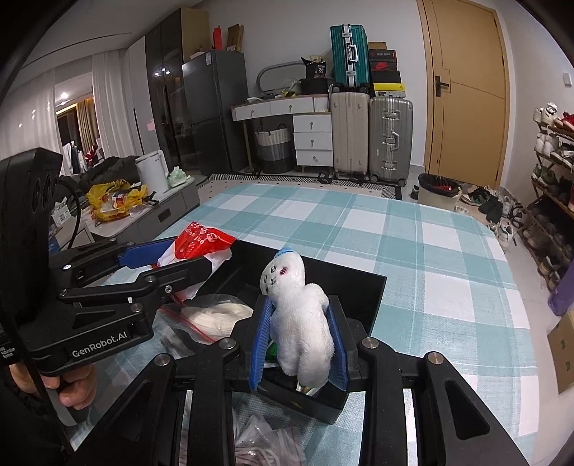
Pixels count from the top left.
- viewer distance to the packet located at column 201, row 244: 5.7 inches.
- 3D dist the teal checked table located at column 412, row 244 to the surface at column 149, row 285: 14.0 inches.
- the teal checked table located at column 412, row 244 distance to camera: 13.0 inches.
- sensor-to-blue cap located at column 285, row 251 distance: 5.8 inches.
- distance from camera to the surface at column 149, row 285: 4.0 inches.
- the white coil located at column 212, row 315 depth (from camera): 6.6 inches.
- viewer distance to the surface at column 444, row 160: 67.6 inches.
